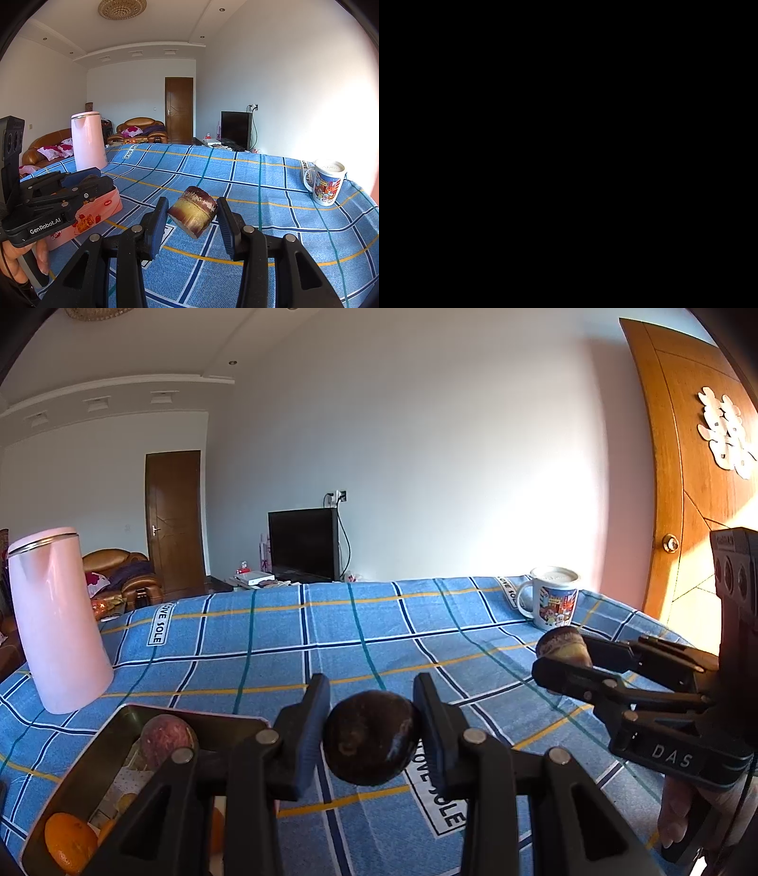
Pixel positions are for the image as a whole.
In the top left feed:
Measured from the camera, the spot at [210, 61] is 2.67 metres away.
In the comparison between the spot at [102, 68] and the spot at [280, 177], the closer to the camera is the spot at [280, 177].
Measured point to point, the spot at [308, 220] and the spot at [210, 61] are 3.45 metres apart.
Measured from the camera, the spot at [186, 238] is 0.20 metres away.
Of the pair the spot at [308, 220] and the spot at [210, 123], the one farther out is the spot at [210, 123].
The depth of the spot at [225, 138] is 2.12 metres.
